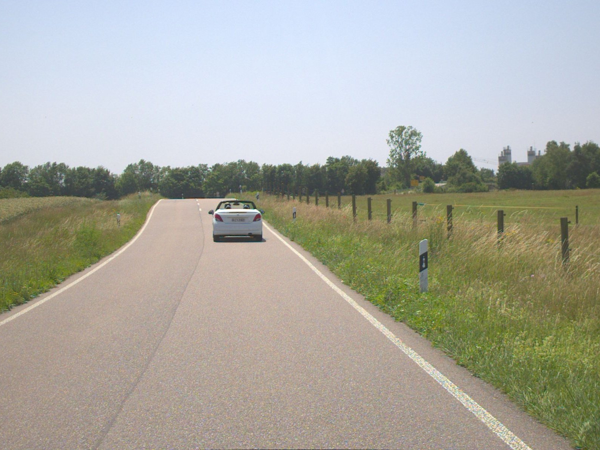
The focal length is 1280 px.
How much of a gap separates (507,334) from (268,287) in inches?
443

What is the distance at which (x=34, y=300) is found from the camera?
22.2 meters

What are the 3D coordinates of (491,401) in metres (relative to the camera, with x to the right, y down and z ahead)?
(1.50, 1.37, 10.10)

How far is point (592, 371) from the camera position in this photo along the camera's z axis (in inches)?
421

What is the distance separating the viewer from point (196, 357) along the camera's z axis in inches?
515

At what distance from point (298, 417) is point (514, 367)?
8.55ft

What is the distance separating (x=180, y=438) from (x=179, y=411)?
116 cm

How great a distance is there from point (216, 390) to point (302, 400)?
0.91 m

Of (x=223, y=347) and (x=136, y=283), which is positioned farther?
(x=136, y=283)

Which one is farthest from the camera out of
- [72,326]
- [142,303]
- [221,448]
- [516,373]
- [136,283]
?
[136,283]

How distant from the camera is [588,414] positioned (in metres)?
8.59

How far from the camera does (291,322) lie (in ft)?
55.6

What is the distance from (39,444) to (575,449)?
348 cm

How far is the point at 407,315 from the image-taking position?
16973 mm

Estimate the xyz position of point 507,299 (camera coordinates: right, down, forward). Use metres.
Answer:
(2.89, 1.03, 17.96)

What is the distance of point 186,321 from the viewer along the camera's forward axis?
56.0 feet

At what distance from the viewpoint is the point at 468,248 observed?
2662cm

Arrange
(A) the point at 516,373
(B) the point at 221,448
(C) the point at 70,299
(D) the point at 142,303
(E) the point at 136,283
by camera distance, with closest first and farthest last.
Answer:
(B) the point at 221,448 < (A) the point at 516,373 < (D) the point at 142,303 < (C) the point at 70,299 < (E) the point at 136,283

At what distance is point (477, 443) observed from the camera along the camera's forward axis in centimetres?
834

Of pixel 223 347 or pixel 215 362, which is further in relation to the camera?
pixel 223 347

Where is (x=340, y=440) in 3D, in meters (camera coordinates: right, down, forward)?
(0.27, 1.41, 8.49)

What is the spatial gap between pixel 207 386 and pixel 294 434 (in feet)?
8.13

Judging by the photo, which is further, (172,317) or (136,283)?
(136,283)
